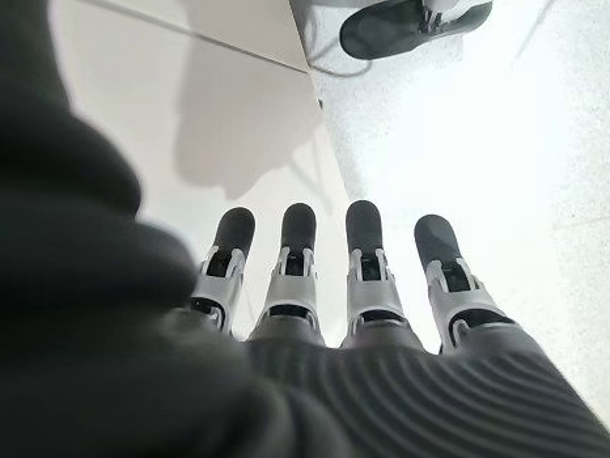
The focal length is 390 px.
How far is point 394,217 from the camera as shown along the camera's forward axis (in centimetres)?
52.3

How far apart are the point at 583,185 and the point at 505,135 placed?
0.350 feet

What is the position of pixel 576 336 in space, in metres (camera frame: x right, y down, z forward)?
(0.348, 0.138, 0.516)

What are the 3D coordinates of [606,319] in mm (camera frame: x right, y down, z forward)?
(378, 114, 504)

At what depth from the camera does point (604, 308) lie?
0.502m

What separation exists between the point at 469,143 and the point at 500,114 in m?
0.046

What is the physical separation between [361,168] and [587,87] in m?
0.262

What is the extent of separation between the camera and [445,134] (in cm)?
48.4

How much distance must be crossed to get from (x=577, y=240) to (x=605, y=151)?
0.354 feet

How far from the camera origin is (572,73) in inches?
17.36

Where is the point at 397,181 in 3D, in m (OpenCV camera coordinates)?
(0.119, -0.062, 0.509)

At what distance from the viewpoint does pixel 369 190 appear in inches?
20.39

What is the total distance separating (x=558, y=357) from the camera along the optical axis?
527 millimetres

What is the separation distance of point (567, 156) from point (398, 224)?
206 millimetres

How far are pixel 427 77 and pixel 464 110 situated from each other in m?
0.059

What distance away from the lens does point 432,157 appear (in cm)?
49.4

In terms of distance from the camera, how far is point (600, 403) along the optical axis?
531mm

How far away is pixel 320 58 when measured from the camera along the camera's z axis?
482 millimetres
